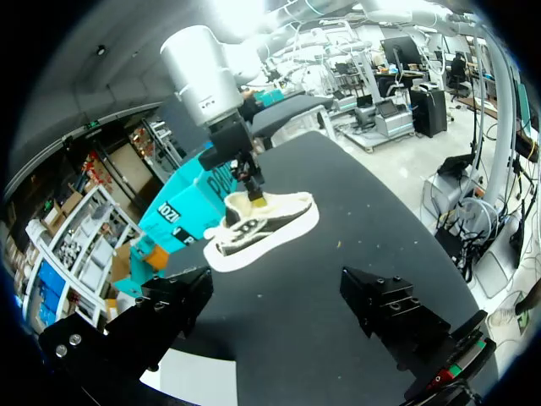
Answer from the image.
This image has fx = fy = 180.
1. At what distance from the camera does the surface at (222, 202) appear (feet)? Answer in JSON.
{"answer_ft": 1.7}
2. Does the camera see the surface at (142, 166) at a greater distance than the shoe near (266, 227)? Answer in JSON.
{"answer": true}
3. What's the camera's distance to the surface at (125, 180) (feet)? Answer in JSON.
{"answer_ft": 5.6}
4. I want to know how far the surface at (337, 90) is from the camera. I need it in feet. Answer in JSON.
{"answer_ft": 8.8}
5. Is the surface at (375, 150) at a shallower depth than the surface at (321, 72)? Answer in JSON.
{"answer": true}
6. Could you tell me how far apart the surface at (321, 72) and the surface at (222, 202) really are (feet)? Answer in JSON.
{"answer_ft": 15.2}
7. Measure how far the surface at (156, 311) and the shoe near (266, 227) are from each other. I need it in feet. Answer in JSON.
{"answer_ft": 0.9}
